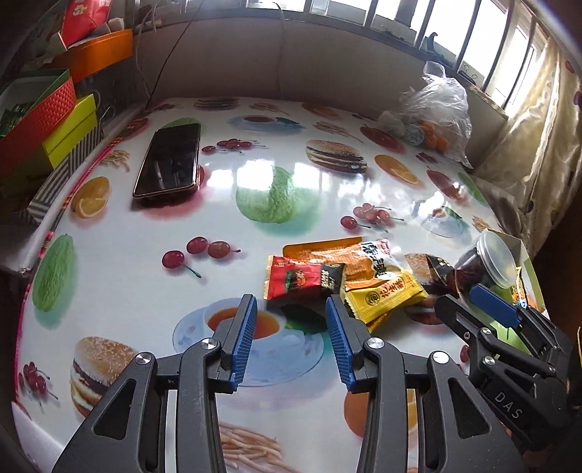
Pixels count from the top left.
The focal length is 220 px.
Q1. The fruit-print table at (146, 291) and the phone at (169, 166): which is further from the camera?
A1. phone

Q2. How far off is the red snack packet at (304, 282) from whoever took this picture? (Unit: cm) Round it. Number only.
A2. 16

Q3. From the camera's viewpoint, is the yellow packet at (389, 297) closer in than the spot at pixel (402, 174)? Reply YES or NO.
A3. YES

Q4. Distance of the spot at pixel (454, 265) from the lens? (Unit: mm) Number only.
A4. 222

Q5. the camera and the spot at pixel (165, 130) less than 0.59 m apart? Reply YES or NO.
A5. YES

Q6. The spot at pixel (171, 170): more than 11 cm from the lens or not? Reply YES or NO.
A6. YES

